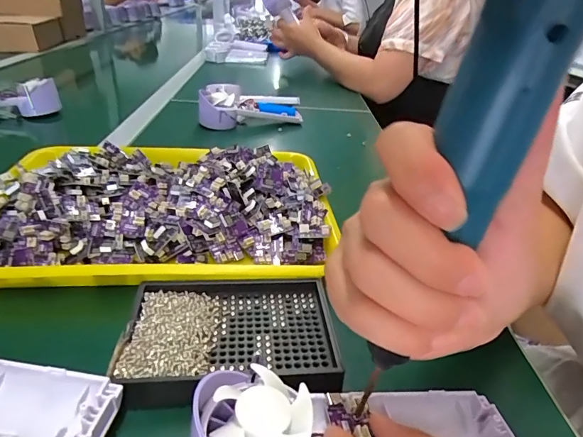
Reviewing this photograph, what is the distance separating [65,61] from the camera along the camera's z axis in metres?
1.338

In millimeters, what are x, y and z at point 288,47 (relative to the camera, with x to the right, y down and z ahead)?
(-7, -439, 1042)

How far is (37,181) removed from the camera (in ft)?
1.182

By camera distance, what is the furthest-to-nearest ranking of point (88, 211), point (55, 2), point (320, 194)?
point (55, 2), point (320, 194), point (88, 211)

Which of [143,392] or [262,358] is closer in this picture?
[143,392]

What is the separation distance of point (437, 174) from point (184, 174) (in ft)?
1.221

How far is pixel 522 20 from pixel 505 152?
0.042m

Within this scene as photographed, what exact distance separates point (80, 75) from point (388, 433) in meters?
1.654

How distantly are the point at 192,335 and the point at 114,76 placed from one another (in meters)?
1.863

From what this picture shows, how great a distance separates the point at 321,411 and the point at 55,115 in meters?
0.691

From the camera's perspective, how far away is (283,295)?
0.314 meters

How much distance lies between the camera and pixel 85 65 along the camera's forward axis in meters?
1.482

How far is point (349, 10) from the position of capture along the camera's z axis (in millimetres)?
1927

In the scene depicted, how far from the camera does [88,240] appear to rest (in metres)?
0.356

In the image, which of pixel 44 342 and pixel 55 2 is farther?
pixel 55 2

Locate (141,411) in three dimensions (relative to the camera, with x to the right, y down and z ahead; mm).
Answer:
(-88, 113, 238)

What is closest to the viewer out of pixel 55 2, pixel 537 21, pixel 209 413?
pixel 537 21

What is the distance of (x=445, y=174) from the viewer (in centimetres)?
14.3

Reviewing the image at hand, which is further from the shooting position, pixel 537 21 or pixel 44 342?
pixel 44 342

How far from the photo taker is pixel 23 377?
0.229 metres

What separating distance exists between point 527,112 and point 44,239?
0.357 m

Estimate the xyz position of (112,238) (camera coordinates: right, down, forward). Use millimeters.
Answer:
(-160, 17, 363)

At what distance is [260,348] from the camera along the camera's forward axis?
0.881 ft
